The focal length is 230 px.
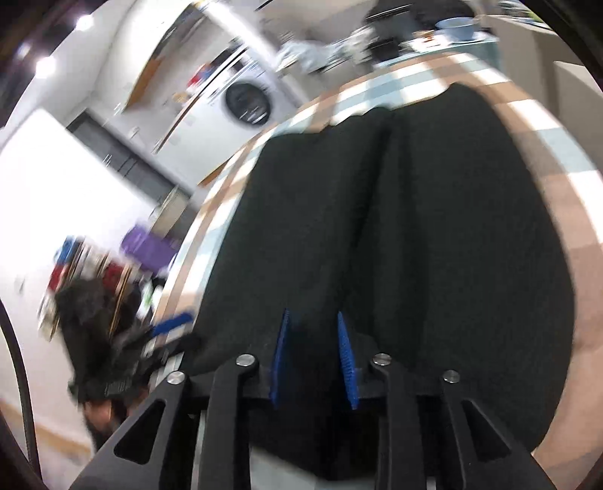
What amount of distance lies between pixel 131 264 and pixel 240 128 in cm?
194.7

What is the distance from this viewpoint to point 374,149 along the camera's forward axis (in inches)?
9.31

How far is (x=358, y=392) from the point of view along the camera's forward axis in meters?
0.068

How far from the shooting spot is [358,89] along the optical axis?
0.427 metres

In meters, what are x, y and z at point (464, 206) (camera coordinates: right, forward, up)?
(0.130, 0.161, 0.045)

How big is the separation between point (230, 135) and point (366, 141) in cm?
287.8

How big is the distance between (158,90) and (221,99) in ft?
6.083

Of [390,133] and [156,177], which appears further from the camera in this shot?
[156,177]

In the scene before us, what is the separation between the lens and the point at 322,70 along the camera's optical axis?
1472 millimetres

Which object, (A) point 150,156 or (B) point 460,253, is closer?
(B) point 460,253

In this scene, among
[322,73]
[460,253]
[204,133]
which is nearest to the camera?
[460,253]

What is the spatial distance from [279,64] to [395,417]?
226.5 cm

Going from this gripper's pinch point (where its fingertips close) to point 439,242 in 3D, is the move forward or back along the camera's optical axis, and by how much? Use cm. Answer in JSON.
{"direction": "forward", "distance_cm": 3.6}

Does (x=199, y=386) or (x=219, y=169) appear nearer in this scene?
(x=199, y=386)

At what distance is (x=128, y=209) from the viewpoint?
1.739 m

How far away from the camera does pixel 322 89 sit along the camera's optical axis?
1.625 metres

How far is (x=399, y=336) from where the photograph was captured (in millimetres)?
142

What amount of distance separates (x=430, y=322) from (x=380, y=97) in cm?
40.6

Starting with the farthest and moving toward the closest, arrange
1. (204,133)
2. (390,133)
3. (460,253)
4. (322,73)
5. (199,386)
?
(204,133) → (322,73) → (390,133) → (460,253) → (199,386)

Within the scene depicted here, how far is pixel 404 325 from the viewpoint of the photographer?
14.5cm

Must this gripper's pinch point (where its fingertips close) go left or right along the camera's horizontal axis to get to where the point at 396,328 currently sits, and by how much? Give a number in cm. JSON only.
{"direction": "right", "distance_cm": 5.7}

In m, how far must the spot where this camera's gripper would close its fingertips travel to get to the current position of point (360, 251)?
0.088

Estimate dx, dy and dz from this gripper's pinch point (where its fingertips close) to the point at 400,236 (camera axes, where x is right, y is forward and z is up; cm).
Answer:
(7.2, 5.2, 5.6)

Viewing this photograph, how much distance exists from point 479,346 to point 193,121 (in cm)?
334.4

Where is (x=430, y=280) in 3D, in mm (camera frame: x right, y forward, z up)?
(89, 156, -15)

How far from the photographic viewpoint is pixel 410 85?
30.6 cm

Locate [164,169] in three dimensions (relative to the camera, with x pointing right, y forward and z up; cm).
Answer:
(-239.6, 303.5, 149.2)
